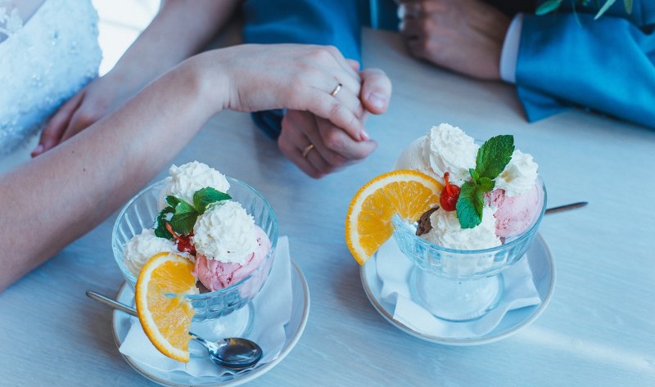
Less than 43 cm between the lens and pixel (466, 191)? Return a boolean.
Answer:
false
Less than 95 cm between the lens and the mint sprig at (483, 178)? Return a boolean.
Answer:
true
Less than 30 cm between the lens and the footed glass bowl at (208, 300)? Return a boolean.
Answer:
false
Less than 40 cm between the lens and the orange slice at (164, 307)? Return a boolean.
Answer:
false
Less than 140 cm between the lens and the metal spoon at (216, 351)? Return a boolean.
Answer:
true
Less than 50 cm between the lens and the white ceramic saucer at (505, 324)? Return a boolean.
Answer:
false
